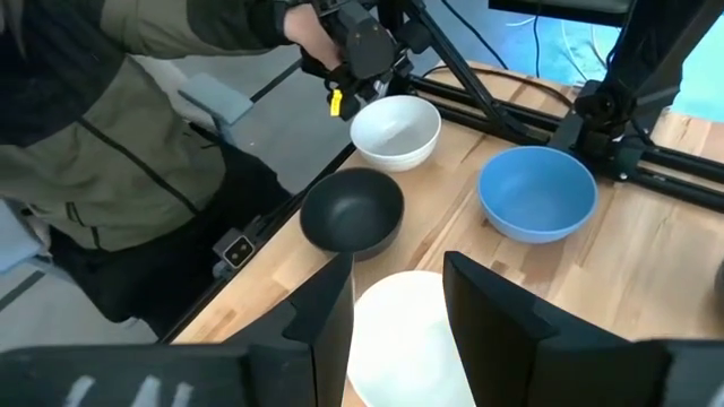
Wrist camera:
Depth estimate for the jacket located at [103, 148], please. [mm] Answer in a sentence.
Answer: The camera sees the jacket located at [103, 148] at a depth of 710 millimeters.
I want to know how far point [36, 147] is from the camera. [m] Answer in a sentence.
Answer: In this image, the depth of point [36, 147] is roughly 0.634 meters.
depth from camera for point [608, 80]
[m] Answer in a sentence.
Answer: Looking through the camera, point [608, 80] is about 0.484 meters away.
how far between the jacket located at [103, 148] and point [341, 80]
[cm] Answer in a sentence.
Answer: distance from the jacket located at [103, 148] to point [341, 80] is roughly 56.1 centimeters
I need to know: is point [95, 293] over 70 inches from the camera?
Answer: no
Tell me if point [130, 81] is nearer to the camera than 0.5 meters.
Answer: no
